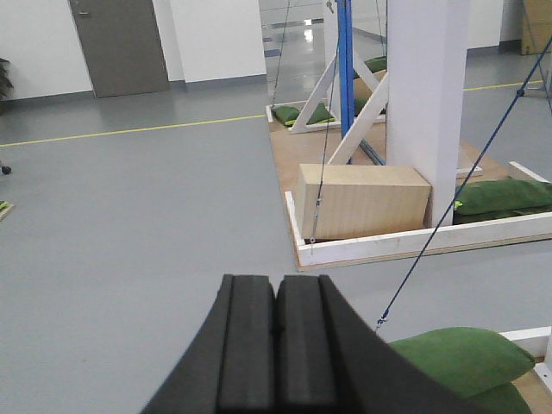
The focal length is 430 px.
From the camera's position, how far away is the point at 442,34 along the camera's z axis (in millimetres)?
1390

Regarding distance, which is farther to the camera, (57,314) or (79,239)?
(79,239)

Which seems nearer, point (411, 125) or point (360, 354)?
point (360, 354)

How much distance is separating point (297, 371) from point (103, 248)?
204.8 cm

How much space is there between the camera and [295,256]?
1723mm

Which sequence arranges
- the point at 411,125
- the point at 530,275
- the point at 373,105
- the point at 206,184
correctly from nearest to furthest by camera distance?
the point at 530,275, the point at 411,125, the point at 373,105, the point at 206,184

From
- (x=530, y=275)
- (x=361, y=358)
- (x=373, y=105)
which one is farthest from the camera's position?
(x=373, y=105)

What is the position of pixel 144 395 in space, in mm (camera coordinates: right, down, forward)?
(-365, 558, 1192)

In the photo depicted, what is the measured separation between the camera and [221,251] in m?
1.838

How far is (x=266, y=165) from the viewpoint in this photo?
2713mm

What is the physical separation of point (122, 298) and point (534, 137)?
101.33 inches

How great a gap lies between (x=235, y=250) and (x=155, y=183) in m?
1.025

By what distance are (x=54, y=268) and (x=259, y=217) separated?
0.923m

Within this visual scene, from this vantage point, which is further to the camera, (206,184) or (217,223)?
(206,184)

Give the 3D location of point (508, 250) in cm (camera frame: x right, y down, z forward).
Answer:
(88.3, 21.4, 163.8)

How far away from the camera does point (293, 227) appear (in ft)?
5.820

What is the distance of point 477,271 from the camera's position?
1.538m

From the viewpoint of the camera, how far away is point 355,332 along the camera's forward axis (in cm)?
9.6

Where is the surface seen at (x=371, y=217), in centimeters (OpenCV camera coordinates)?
(36.9, 9.1, 165.7)

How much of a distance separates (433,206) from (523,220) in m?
0.339

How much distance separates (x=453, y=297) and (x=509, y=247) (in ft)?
1.308

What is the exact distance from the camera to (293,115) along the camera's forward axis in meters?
3.329

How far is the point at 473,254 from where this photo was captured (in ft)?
5.345
